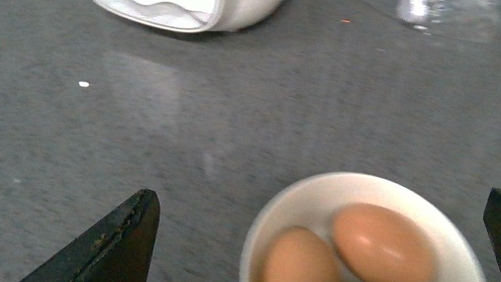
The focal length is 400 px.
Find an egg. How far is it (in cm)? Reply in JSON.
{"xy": [383, 247], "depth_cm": 21.2}
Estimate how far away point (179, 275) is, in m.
0.23
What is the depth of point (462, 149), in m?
0.32
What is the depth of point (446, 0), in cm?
41.8
